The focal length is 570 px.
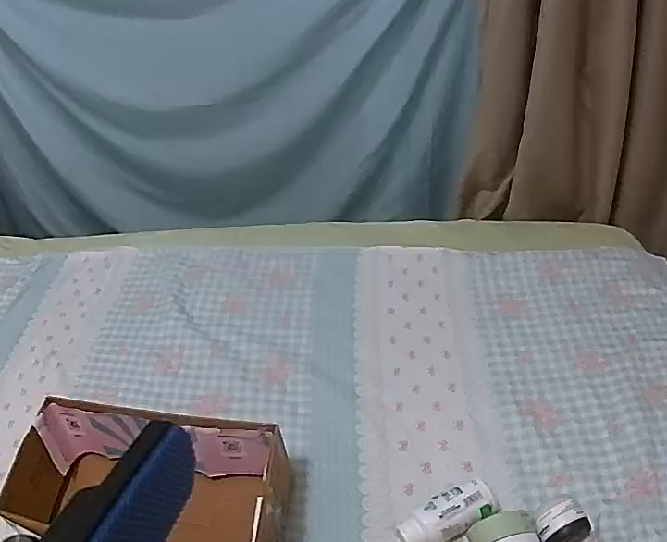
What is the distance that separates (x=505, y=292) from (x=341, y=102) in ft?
1.704

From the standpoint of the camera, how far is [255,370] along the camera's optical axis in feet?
2.443

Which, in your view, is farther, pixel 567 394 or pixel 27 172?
pixel 27 172

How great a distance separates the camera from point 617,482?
54.1cm

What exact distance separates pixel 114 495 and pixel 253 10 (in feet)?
3.424

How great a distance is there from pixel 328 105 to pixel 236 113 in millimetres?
188

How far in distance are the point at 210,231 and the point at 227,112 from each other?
10.21 inches

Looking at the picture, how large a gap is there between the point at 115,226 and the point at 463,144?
2.642 ft

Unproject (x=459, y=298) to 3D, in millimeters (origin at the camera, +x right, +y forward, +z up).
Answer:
(184, 819, -40)

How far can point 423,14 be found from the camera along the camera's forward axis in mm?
987

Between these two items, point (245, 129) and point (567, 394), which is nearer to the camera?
point (567, 394)

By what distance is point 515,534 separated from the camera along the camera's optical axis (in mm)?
487

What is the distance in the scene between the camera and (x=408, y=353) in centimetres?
74.3

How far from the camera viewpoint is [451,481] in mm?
583

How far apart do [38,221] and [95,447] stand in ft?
2.798

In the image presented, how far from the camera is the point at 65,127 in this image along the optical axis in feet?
3.730

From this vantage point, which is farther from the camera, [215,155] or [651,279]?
[215,155]

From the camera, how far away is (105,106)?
1096 mm

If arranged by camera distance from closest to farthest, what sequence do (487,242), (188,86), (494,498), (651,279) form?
(494,498), (651,279), (487,242), (188,86)

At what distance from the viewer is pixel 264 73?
1054 mm

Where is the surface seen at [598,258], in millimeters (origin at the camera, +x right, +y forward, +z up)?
(433, 860, 20)

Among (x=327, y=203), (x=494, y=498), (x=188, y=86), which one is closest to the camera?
(x=494, y=498)

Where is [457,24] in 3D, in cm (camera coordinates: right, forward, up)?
(22.4, 99.0, 47.1)
